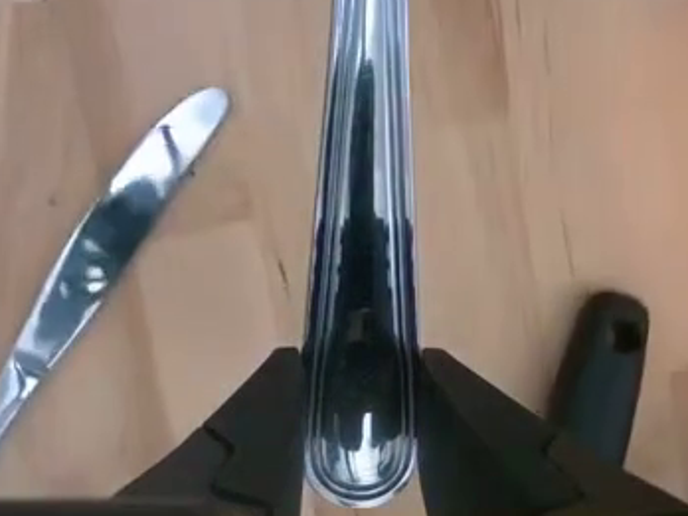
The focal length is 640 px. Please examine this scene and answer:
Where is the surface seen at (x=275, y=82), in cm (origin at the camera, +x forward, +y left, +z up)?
(20.9, 2.2, 5.7)

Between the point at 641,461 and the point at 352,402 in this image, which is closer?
the point at 352,402

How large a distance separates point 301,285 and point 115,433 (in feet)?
0.257

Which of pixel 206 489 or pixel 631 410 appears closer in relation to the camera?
pixel 206 489

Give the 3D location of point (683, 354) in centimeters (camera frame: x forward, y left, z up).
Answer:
(24.4, -12.5, -3.6)

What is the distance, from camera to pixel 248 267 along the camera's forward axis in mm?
211

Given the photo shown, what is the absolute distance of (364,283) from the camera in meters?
0.102

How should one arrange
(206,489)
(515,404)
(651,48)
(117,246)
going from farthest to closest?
(651,48), (117,246), (515,404), (206,489)

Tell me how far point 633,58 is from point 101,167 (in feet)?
0.609

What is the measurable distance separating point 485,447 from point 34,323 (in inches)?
6.67

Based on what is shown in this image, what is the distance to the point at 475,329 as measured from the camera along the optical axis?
8.96 inches

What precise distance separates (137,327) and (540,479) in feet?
0.542

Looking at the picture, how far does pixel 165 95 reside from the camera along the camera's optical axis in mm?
202

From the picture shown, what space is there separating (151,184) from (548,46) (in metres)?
0.142

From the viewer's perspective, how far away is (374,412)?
10.3 cm

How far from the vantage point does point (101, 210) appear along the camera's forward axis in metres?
0.200

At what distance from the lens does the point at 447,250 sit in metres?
0.224

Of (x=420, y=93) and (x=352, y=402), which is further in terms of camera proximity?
(x=420, y=93)

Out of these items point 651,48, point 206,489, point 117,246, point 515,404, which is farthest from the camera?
point 651,48

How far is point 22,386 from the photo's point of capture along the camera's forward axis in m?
0.199

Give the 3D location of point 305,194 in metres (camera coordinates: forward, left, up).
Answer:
(0.213, 0.013, 0.021)

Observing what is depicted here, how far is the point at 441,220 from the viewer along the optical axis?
0.222m

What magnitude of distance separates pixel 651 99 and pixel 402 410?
181 millimetres
